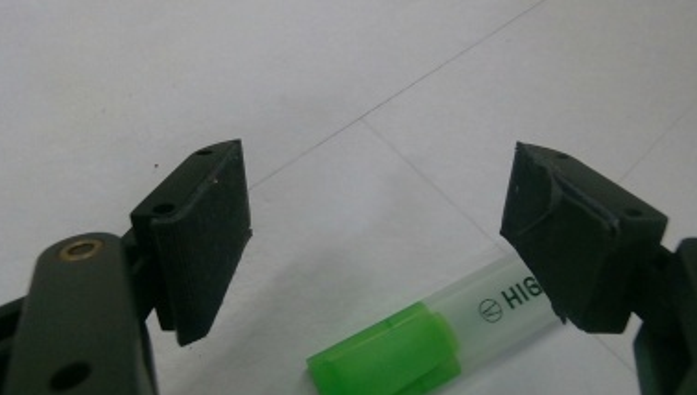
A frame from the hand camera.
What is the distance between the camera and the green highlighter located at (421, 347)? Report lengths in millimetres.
119

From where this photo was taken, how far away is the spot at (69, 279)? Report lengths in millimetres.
66

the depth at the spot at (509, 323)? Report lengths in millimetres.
125

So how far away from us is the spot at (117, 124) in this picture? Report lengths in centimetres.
16.9

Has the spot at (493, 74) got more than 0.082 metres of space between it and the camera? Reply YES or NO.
YES

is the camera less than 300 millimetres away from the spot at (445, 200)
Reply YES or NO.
YES

